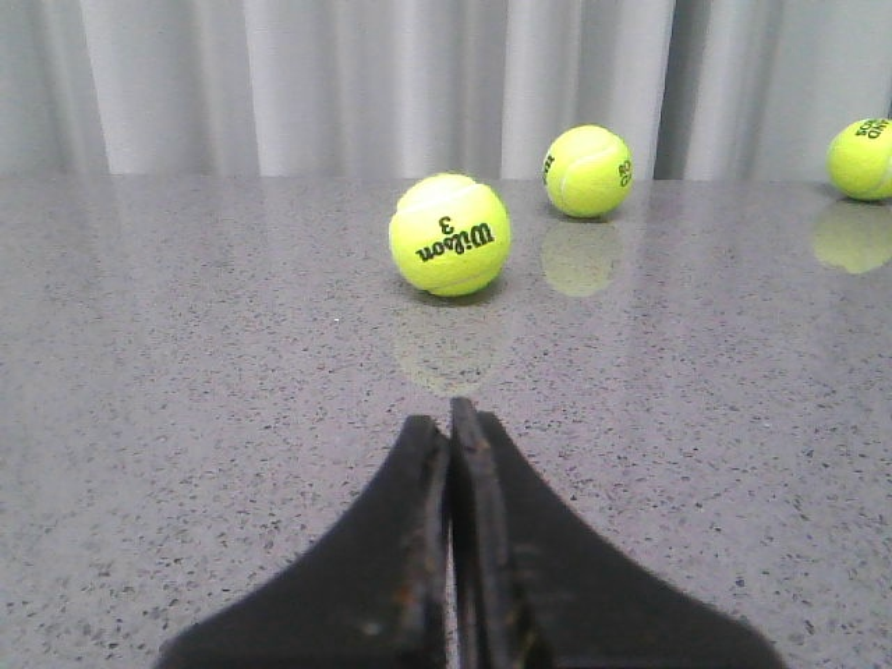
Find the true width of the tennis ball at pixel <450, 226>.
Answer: Probably around 0.064 metres.
